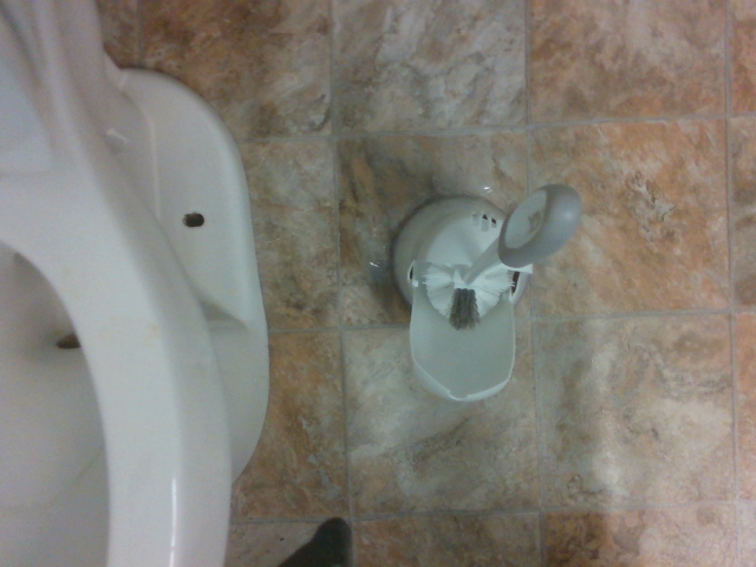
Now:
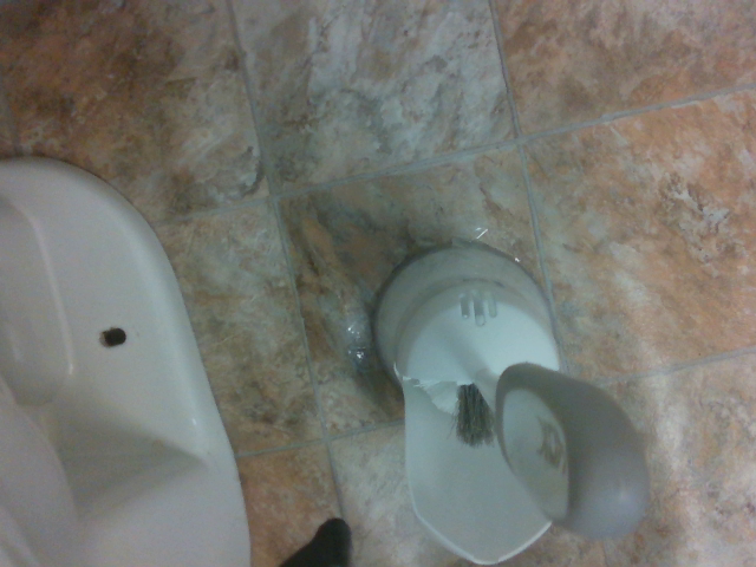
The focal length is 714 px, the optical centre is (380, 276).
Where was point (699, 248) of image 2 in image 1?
[647, 230]
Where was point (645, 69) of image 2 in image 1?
[630, 90]
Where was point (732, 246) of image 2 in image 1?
[672, 232]
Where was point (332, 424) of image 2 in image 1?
[347, 318]
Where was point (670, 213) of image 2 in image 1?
[630, 200]
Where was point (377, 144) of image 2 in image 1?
[421, 110]
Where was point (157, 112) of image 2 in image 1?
[257, 55]
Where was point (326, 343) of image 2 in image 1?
[354, 255]
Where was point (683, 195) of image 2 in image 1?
[642, 188]
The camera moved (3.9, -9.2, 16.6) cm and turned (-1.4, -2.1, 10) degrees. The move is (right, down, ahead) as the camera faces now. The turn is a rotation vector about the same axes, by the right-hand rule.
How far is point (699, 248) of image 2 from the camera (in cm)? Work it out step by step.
Match in image 1: (647, 230)
Lens distortion: small
Without the rotation = (647, 230) rotated by (1.4, 2.1, -10) degrees = (664, 163)
Shift in y = 163 - 248 = -85 px
Pixels from centre = 163 - 276 = -113 px
Depth = (focal length * move down - pixels from centre * move ahead) / shift = (714 * (-9.2) - (-113) * 16.6) / (-85) = (-6568.8 - (-1875.8)) / (-85) = -4693 / (-85) = 55.2 cm
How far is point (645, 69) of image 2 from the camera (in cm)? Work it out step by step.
Match in image 1: (630, 90)
Lens distortion: small
Without the rotation = (630, 90) rotated by (1.4, 2.1, -10) degrees = (623, 25)
Shift in y = 25 - 69 = -44 px
Pixels from centre = 25 - 276 = -251 px
Depth = (focal length * move down - pixels from centre * move ahead) / shift = (714 * (-9.2) - (-251) * 16.6) / (-44) = (-6568.8 - (-4166.6)) / (-44) = -2402.2 / (-44) = 54.6 cm
